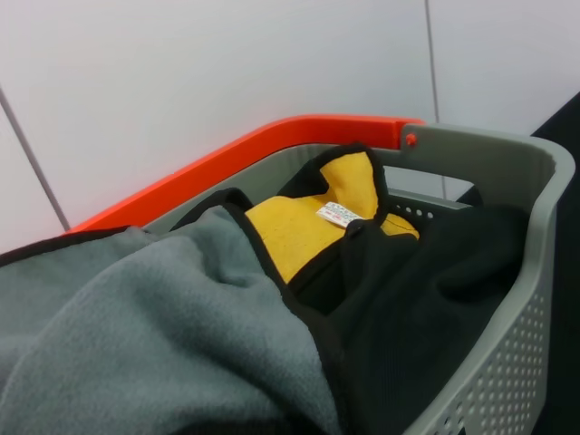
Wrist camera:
camera depth of the point at 139,354 (cm) ... 19.8
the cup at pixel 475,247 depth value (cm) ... Not found.
estimated depth of the point at 51,38 (cm) ... 31.6
the dark cloth at pixel 426,273 depth from viewpoint (cm) ... 25.8
the grey fleece cloth at pixel 137,317 depth value (cm) ... 20.7
the white tag distance from lens (cm) ... 35.5
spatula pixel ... No spatula visible.
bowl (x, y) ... Not found.
